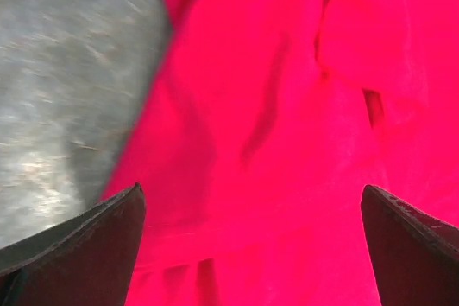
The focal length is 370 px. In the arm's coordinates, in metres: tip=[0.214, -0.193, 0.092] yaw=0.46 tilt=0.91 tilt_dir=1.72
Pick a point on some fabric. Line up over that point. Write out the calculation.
Fabric: pixel (319, 98)
Spot straight below the gripper: (212, 179)
Offset right in the picture ≈ 0.063 m
Offset up in the picture ≈ 0.046 m
Picture right, in the arm's axes = (cos(yaw), sin(yaw)) = (cos(0.46), sin(0.46)) = (0.896, 0.444)
Picture up, in the arm's axes = (-sin(yaw), cos(yaw)) = (-0.444, 0.896)
Move = offset right × picture right + offset up × picture up = 0.063 × (0.896, 0.444) + 0.046 × (-0.444, 0.896) = (0.036, 0.069) m
Goal = tip + move = (0.214, -0.193) + (0.036, 0.069) = (0.250, -0.124) m
Distance to move = √(0.036² + 0.069²) = 0.078 m
Already lined up (within 0.02 m)? 0.078 ≥ 0.02, so no
